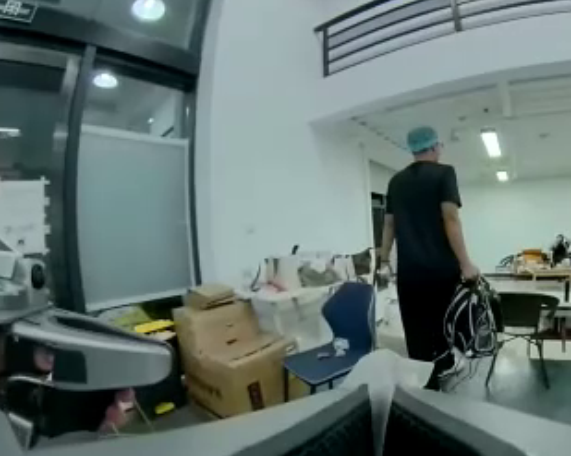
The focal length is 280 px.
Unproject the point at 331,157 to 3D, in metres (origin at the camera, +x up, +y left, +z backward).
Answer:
(0.902, -0.560, -3.521)

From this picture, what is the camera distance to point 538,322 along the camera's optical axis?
4.086 feet

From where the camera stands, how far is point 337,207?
3.563 m

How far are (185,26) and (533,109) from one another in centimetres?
422.1

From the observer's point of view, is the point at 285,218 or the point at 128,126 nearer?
the point at 128,126

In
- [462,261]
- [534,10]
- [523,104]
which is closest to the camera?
[462,261]

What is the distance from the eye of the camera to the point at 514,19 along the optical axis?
172.4cm

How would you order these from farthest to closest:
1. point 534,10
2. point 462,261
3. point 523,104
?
point 523,104 > point 534,10 > point 462,261

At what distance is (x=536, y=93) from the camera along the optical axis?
2.206 meters

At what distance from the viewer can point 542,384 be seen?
1.204 metres

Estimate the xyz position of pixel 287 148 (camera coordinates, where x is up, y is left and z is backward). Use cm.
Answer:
(84.3, 0.1, -300.2)

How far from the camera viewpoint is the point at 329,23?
316.4 centimetres

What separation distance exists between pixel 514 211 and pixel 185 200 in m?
6.344

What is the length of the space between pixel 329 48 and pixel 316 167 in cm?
154.6

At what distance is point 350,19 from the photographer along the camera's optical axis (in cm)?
301.6

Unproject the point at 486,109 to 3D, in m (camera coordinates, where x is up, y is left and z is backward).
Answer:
(1.636, -2.508, -2.875)

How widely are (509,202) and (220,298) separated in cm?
624.4

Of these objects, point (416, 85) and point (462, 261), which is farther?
point (416, 85)

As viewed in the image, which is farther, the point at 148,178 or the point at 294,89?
the point at 294,89

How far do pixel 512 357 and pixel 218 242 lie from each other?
106.98 inches

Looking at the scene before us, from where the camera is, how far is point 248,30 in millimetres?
2643

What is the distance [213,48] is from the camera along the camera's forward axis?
8.044ft

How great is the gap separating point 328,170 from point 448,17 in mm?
2220
